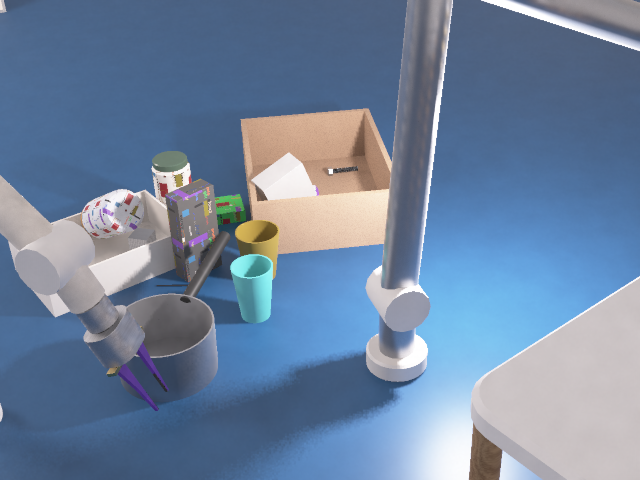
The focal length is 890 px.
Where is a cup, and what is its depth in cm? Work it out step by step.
Location: (253, 287)
Opposite edges: (251, 254), (251, 322)
Span in pixels = 322 - 254 = 68 px
Physical span: about 12.2 cm
Distance from the camera = focal length * physical span / span in pixels = 890 * 12.2 / 68 = 159.7 cm
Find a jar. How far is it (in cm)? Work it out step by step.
Location: (112, 214)
Opposite edges: (105, 194), (119, 234)
Span in pixels = sqrt((119 - 105)^2 + (234 - 194)^2) = 42 px
Physical span: about 8.0 cm
Distance from the camera = focal length * physical span / span in pixels = 890 * 8.0 / 42 = 169.5 cm
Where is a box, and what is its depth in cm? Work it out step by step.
Location: (192, 226)
Opposite edges: (171, 234), (217, 227)
Span in pixels = sqrt((217 - 171)^2 + (234 - 227)^2) = 47 px
Physical span: about 9.0 cm
Distance from the camera = focal length * physical span / span in pixels = 890 * 9.0 / 47 = 170.4 cm
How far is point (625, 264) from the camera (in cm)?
171.7
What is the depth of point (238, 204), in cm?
190.8
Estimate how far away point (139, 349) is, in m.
1.163
